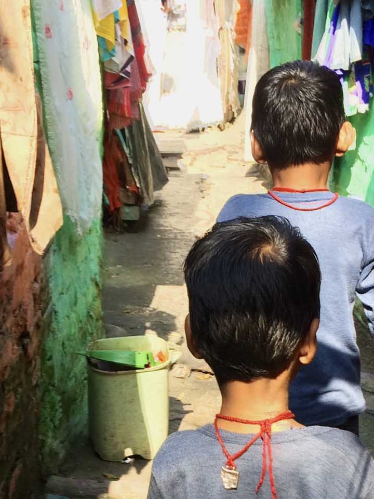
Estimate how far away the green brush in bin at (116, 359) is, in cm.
419.9
